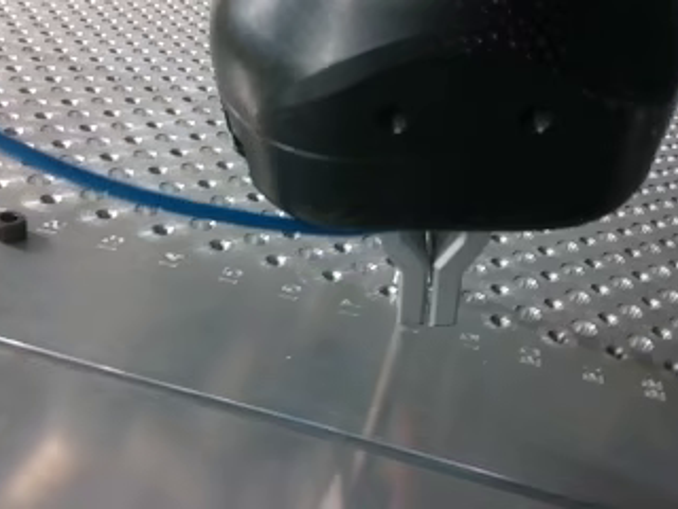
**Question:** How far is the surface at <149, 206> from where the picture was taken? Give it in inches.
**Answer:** 9.4in

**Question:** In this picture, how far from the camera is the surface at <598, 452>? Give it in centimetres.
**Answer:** 17.3cm

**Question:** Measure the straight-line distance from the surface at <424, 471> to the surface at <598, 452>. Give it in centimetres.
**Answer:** 5.3cm

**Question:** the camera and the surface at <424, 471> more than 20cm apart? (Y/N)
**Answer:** N

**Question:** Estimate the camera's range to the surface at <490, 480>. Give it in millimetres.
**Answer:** 159mm

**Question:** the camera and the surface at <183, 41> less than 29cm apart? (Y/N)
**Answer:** N

